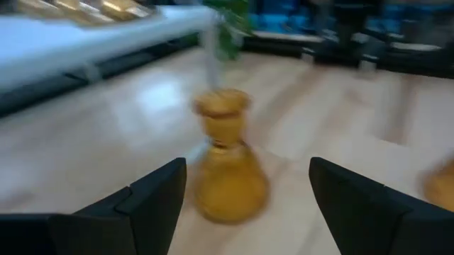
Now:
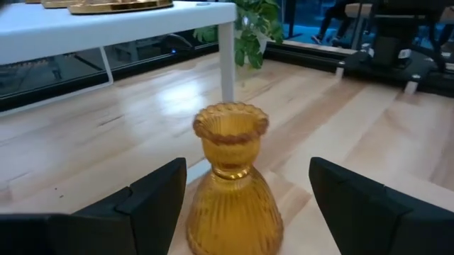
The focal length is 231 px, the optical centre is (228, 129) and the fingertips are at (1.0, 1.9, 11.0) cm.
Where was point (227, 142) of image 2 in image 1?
[223, 117]
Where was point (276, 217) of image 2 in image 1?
[264, 178]
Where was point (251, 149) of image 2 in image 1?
[241, 122]
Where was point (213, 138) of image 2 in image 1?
[213, 115]
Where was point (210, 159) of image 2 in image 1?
[210, 134]
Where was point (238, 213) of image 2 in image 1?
[234, 176]
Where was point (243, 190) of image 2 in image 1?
[236, 159]
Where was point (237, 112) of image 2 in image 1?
[229, 95]
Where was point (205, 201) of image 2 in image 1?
[208, 170]
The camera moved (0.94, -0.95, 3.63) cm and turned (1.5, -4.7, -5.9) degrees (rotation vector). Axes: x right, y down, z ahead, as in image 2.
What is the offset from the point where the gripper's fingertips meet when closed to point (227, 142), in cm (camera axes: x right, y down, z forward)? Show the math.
Same point in image 1: (223, 117)
Lens distortion: small
With the camera's turn undone = (223, 117) rotated by (-1.5, 4.7, 5.9) degrees = (243, 124)
Disparity in y = 124 - 142 = -18 px
Pixels from centre = 124 - 129 = -5 px
Depth = (focal length * move down - pixels from centre * move ahead) / disparity = (231 * (-0.95) - (-5) * 3.63) / (-18) = (-219.45 - (-18.15)) / (-18) = -201.3 / (-18) = 11.2 cm
Right of the camera = (x - centre x) * depth / focal length = (227 - 228) * 11.2 / 231 = 0.0 cm
Down from the camera = (y - centre y) * depth / focal length = (142 - 129) * 11.2 / 231 = 0.6 cm
Offset = (right, down, depth) - fingertips = (0.0, 0.6, 11.2) - (1.0, 1.9, 11.0) = (-1.0, -1.3, 0.2) cm
Between the fingers? maybe
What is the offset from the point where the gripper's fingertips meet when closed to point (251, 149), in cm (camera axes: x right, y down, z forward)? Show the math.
Same point in image 1: (241, 122)
Lens distortion: small
With the camera's turn undone = (241, 122) rotated by (-1.5, 4.7, 5.9) degrees = (260, 130)
Disparity in y = 130 - 149 = -19 px
Pixels from centre = 130 - 129 = 1 px
Depth = (focal length * move down - pixels from centre * move ahead) / disparity = (231 * (-0.95) - 1 * 3.63) / (-19) = (-219.45 - 3.63) / (-19) = -223.08 / (-19) = 11.7 cm
Right of the camera = (x - centre x) * depth / focal length = (251 - 228) * 11.7 / 231 = 1.2 cm
Down from the camera = (y - centre y) * depth / focal length = (149 - 129) * 11.7 / 231 = 1.0 cm
Offset = (right, down, depth) - fingertips = (1.2, 1.0, 11.7) - (1.0, 1.9, 11.0) = (0.2, -0.9, 0.7) cm
Between the fingers? maybe
